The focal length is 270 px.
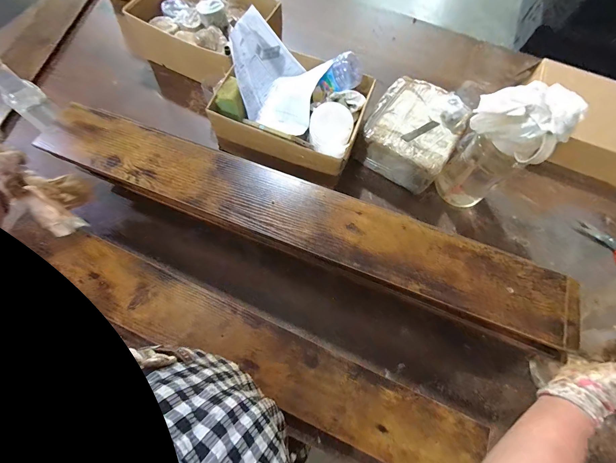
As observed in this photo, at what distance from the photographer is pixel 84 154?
51.4 cm

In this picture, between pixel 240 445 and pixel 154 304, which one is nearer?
pixel 240 445

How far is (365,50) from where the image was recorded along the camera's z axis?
2.641ft

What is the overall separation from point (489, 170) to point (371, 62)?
477 millimetres

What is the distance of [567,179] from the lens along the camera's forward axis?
71.9cm

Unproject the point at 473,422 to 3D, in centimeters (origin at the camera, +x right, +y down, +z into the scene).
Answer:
(28.8, 33.1, 46.7)

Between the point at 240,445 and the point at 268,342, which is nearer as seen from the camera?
the point at 240,445

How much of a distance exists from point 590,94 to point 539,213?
1.161 feet

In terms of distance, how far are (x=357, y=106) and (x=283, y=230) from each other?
346 mm

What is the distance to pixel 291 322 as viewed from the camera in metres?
0.533

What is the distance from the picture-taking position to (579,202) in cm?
66.5

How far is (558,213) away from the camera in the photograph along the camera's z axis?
655 mm

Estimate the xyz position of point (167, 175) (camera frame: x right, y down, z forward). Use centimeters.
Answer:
(-26.3, -10.5, 50.3)

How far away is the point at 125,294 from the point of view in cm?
50.5

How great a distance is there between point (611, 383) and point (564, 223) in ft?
1.495

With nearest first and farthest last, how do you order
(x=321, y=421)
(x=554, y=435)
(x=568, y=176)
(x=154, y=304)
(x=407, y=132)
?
(x=554, y=435) < (x=321, y=421) < (x=154, y=304) < (x=407, y=132) < (x=568, y=176)

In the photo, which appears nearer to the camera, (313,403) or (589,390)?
(589,390)

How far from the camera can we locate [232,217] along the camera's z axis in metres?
0.473

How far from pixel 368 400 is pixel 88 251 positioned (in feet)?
1.977

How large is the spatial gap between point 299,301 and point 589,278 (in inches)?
25.73

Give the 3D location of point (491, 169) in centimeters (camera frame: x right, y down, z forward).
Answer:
(37.8, -12.7, 55.3)

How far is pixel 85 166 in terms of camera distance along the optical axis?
500mm

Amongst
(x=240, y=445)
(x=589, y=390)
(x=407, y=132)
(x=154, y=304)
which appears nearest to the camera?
(x=240, y=445)
